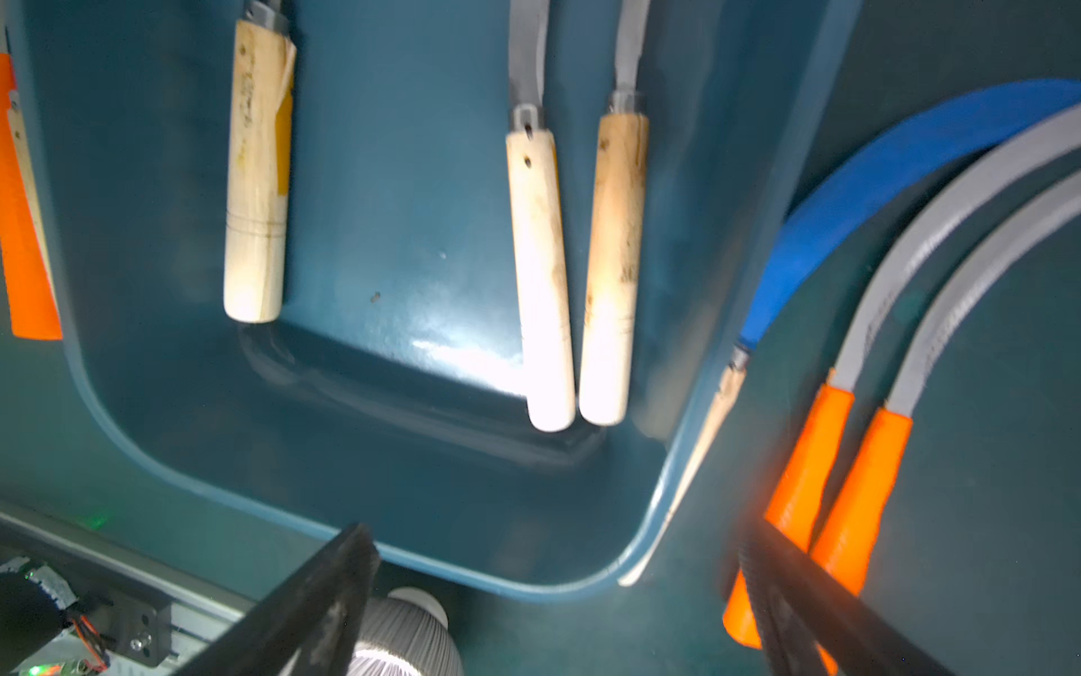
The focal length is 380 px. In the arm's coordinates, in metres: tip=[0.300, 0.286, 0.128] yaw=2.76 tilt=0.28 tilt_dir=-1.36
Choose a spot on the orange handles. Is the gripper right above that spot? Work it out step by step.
Orange handles: at (818, 468)
Spot straight below the gripper: (577, 401)
Gap right in the image ≈ 0.116 m
Gap up in the image ≈ -0.029 m
Image right, in the arm's axes = (cos(yaw), sin(yaw)) = (cos(2.76), sin(2.76)) = (-0.928, 0.372)
Image up, in the arm's axes = (-sin(yaw), cos(yaw)) = (-0.372, -0.928)
Move = gap right × image right + gap up × image up = 0.116 × (-0.928, 0.372) + (-0.029) × (-0.372, -0.928) = (-0.097, 0.070) m
Target = tip + move = (0.300, 0.286) + (-0.097, 0.070) = (0.203, 0.356) m
Length of the move = √((-0.097)² + 0.070²) = 0.120 m
Lined up (within 0.02 m)? 0.120 ≥ 0.02, so no
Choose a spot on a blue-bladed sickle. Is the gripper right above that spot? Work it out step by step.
Blue-bladed sickle: at (878, 176)
Spot straight below the gripper: (577, 401)
Gap right in the image ≈ 0.121 m
Gap up in the image ≈ 0.096 m
Image right, in the arm's axes = (cos(yaw), sin(yaw)) = (cos(2.76), sin(2.76)) = (-0.928, 0.372)
Image up, in the arm's axes = (-sin(yaw), cos(yaw)) = (-0.372, -0.928)
Move = gap right × image right + gap up × image up = 0.121 × (-0.928, 0.372) + 0.096 × (-0.372, -0.928) = (-0.148, -0.044) m
Target = tip + move = (0.300, 0.286) + (-0.148, -0.044) = (0.152, 0.242) m
Length of the move = √((-0.148)² + (-0.044)²) = 0.154 m
Lined up (within 0.02 m)? 0.154 ≥ 0.02, so no
